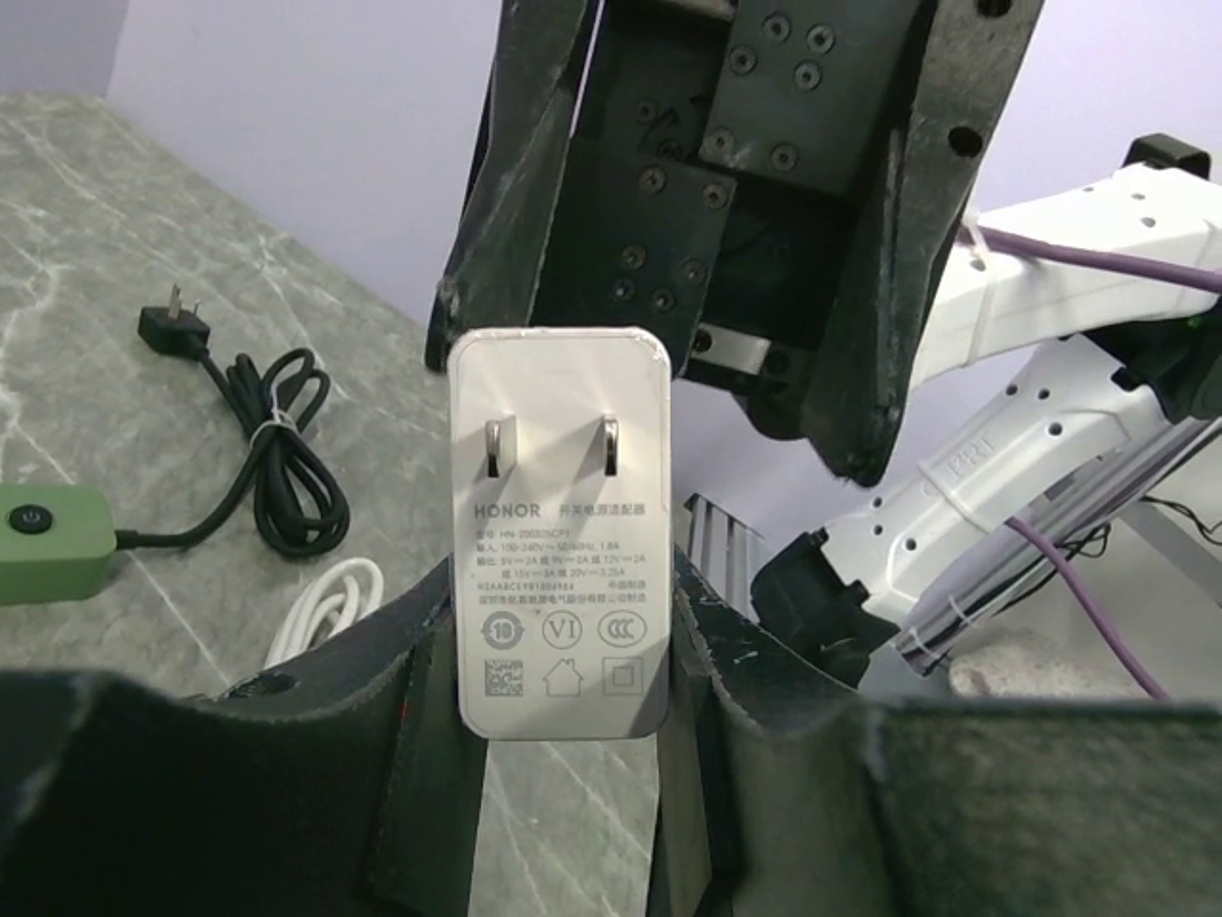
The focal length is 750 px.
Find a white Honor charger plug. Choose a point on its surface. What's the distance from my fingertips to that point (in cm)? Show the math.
Where the fingertips would meet: pixel (578, 552), depth ≈ 14.9 cm
White Honor charger plug: pixel (562, 535), depth ≈ 9.7 cm
Ahead = object depth − fingertip depth = 9.7 − 14.9 = -5.2 cm
Right of the fingertips ≈ 0.0 cm
Down from the fingertips ≈ -0.8 cm
Straight-line distance = √(ahead² + right² + down²) = √((-5.2)² + 0.0² + (-0.8)²) = 5.3 cm
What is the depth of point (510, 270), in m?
0.13
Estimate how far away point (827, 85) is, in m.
0.17
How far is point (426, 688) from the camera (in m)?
0.07
